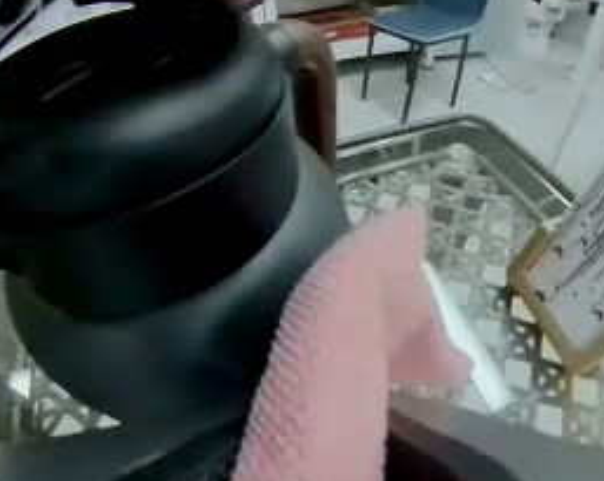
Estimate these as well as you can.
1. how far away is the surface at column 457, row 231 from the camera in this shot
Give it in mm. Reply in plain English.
From the lens, the surface at column 457, row 231 is about 320 millimeters away.
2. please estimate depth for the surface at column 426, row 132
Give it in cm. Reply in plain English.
Looking through the camera, the surface at column 426, row 132 is about 40.7 centimeters away.
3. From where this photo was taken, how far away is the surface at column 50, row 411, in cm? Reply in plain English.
The surface at column 50, row 411 is at a depth of 23.7 centimeters.
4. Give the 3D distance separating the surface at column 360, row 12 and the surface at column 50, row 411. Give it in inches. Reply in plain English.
Going straight from the surface at column 360, row 12 to the surface at column 50, row 411 covers 87.9 inches.
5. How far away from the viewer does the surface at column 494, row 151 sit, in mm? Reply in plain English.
The distance between the lens and the surface at column 494, row 151 is 382 millimeters.
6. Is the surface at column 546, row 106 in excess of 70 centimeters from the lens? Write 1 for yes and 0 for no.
1
